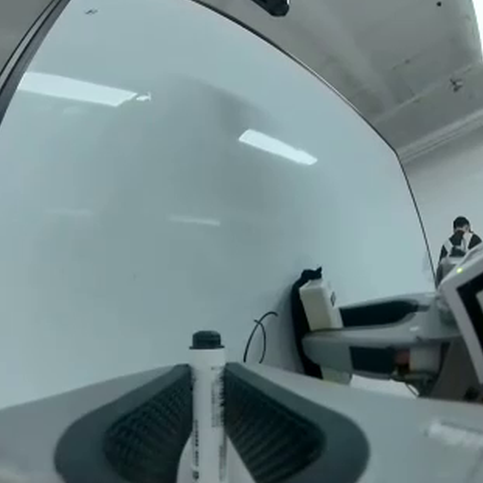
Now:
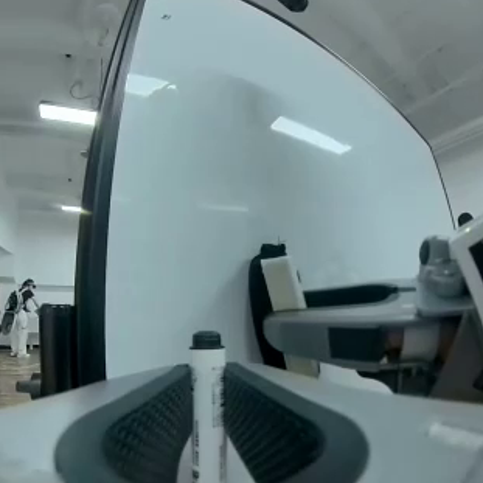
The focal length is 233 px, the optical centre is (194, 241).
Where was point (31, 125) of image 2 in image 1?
hidden
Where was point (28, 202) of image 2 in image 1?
hidden
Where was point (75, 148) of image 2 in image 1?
hidden
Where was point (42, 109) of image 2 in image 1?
hidden
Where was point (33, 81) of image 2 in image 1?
hidden
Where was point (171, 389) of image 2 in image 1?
on the gripper
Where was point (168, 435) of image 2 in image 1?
on the gripper
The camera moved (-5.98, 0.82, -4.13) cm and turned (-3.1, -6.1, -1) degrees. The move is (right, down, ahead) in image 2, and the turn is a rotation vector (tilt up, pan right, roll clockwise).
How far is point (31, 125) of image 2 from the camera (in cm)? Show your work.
Same point in image 1: hidden, so can't triangulate
Depth ≈ 252.0 cm
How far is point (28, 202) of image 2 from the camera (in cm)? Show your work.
Same point in image 1: hidden, so can't triangulate
Depth ≈ 363.1 cm
